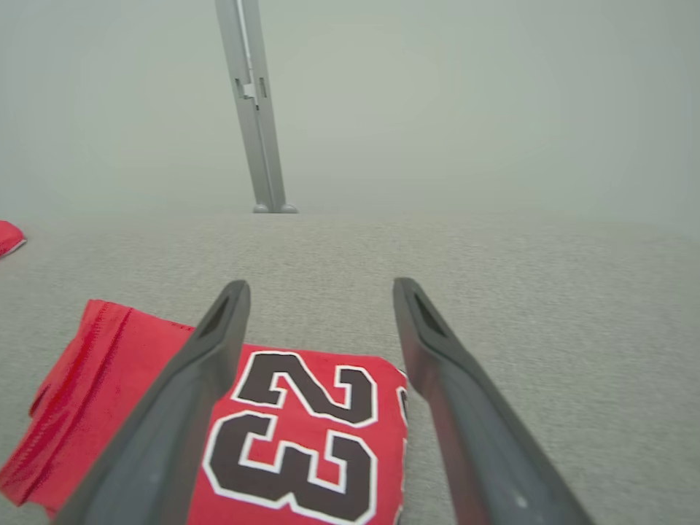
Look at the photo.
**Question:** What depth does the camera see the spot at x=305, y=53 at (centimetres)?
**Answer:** 63.5 cm

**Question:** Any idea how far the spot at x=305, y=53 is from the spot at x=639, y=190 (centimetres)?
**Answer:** 64.7 cm

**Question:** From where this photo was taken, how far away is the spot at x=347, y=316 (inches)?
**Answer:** 12.1 in

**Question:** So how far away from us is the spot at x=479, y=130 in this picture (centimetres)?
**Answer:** 67.2 cm

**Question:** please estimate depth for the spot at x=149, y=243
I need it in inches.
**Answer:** 16.6 in

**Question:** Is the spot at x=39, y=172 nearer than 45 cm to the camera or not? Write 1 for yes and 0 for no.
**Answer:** 0

